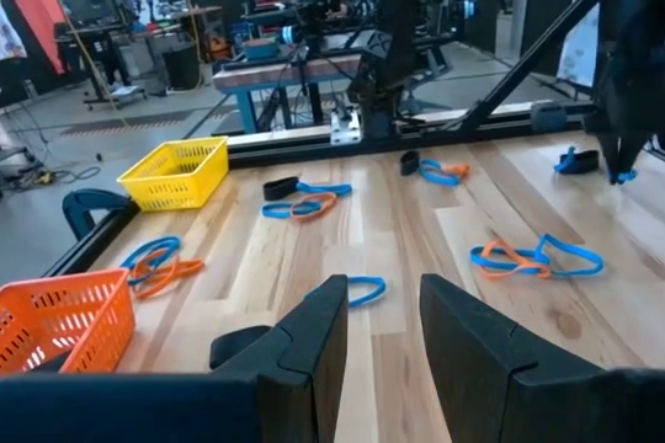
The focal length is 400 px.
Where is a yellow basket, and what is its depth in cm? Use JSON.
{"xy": [170, 182], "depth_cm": 53.2}
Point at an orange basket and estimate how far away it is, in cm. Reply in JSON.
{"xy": [47, 318], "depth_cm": 35.4}
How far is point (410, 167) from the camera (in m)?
0.576
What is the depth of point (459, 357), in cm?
7.8
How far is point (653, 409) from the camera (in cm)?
3.6
